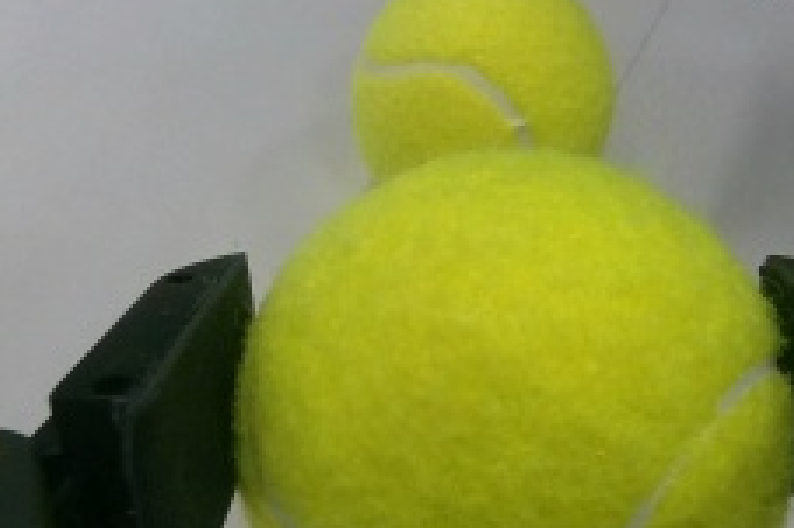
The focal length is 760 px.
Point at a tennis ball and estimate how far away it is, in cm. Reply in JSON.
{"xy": [519, 407], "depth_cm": 7.8}
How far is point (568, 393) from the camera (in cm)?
7.8
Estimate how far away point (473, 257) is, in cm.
8.3
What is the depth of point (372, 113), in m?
0.180
